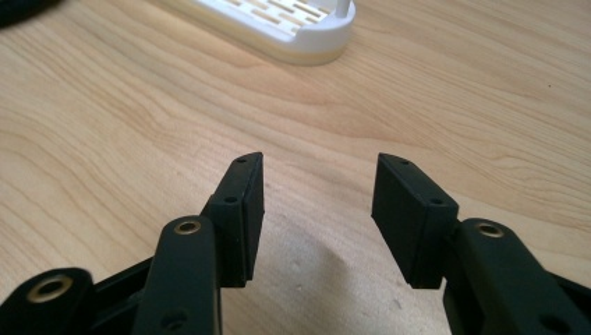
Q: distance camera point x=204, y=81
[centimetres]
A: It's 17.5 centimetres away.
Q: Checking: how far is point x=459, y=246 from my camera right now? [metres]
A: It's roughly 0.069 metres from the lens.
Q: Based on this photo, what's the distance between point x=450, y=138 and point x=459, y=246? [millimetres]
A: Roughly 122 millimetres in a straight line.
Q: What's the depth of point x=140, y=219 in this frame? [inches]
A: Looks like 4.9 inches.
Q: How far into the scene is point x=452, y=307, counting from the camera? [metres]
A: About 0.070 metres.
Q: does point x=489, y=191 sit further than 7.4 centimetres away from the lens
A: yes
